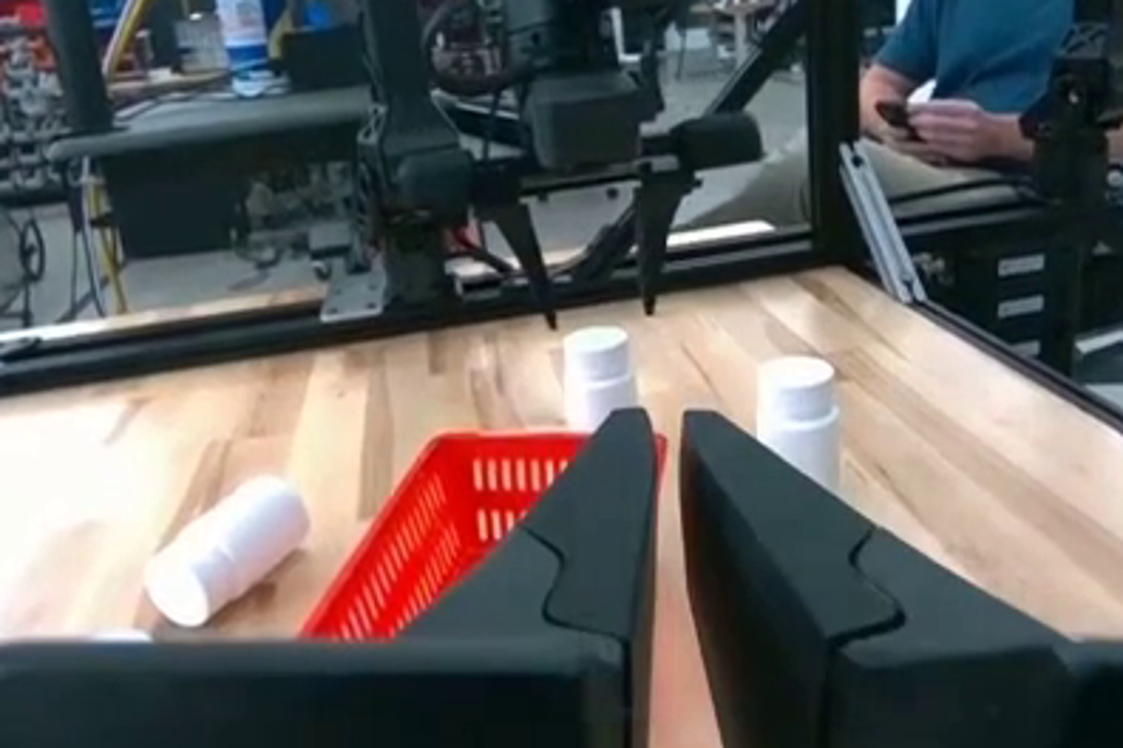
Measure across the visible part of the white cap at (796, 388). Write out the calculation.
Physical span ≈ 3.5 cm
Opposite edges: (758, 388), (832, 388)
Span in pixels = 832 - 758 = 74 px
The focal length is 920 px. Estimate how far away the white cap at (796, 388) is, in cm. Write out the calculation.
Distance = focal length * physical span / span in pixels = 920 * 3.5 / 74 = 43.5 cm
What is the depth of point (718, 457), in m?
0.091
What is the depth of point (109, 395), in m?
0.684
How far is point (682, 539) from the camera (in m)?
0.095
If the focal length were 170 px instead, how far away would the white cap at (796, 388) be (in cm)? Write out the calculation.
Distance = focal length * physical span / span in pixels = 170 * 3.5 / 74 = 8.0 cm
